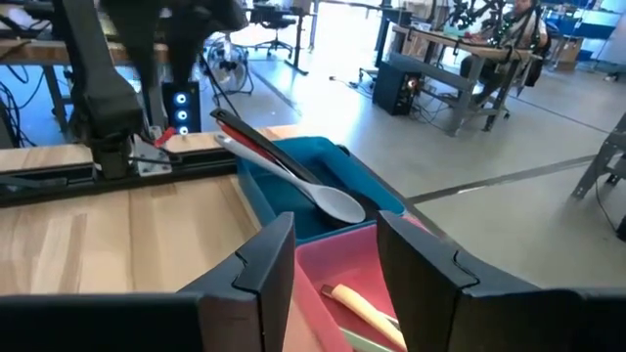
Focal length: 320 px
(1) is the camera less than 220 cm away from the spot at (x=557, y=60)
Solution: no
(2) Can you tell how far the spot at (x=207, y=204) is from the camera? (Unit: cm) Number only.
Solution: 51.0
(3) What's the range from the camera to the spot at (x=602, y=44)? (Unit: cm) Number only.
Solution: 499.6
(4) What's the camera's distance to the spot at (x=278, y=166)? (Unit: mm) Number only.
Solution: 515
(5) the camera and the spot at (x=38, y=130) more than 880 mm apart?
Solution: yes
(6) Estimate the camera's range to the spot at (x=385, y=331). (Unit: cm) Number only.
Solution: 34.5
